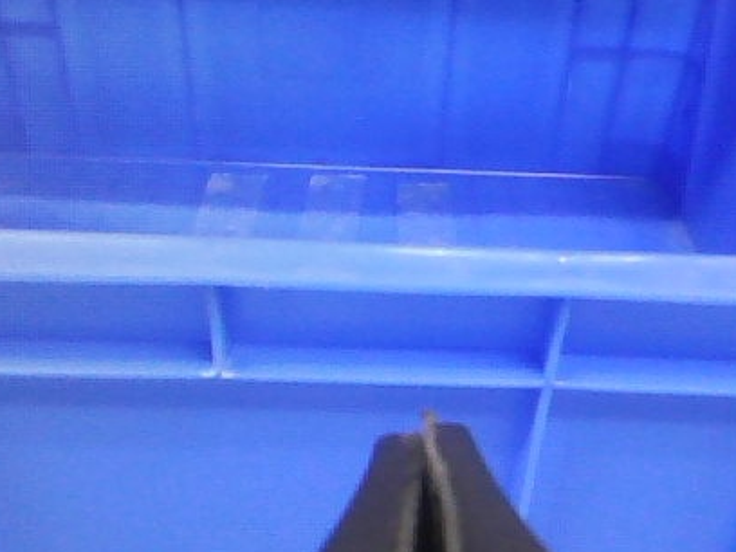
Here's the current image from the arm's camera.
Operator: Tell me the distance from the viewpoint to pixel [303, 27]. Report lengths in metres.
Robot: Around 0.461 metres
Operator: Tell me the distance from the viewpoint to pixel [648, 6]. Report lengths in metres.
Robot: Around 0.453 metres
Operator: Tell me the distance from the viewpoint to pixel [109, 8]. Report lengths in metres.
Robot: Around 0.457 metres
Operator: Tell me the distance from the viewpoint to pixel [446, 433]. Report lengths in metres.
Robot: Around 0.111 metres
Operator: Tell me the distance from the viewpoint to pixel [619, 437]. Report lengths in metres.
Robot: Around 0.201 metres
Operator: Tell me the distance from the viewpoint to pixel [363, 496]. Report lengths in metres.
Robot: Around 0.095 metres
